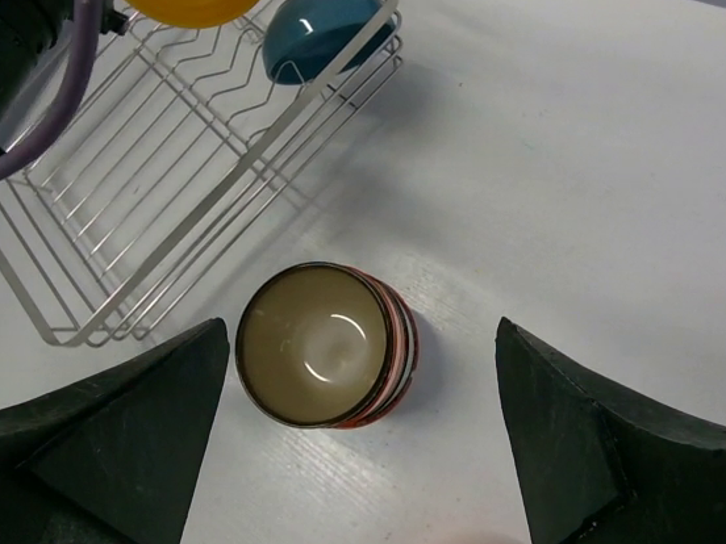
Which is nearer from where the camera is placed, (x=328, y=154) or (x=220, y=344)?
(x=220, y=344)

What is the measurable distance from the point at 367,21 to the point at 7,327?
20.05 inches

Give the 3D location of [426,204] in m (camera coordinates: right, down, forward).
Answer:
(0.057, -0.061, 0.463)

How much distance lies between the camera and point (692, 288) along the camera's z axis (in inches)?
14.95

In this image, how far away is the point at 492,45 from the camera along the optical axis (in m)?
0.482

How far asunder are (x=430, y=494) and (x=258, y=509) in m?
0.150

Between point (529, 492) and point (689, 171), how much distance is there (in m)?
0.385

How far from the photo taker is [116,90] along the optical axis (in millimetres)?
622

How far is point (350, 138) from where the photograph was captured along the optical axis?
505 millimetres

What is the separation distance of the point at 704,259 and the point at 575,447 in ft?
1.221

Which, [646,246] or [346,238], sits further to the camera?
[346,238]

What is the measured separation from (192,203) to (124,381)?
0.473 m

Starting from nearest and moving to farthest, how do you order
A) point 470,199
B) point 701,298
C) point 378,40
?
1. point 701,298
2. point 378,40
3. point 470,199

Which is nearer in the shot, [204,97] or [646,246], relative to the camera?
[646,246]

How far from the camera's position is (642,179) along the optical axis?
1.347 feet

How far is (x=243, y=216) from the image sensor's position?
1.708 ft

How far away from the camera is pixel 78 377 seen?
535 millimetres

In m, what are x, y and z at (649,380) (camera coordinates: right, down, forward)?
(0.211, 0.080, 0.374)

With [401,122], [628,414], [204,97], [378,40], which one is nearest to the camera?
[628,414]

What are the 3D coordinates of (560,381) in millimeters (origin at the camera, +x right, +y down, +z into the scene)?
(37, 21, 96)

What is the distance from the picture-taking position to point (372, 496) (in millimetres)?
416

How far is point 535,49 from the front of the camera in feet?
1.535

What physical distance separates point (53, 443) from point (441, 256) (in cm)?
39.3
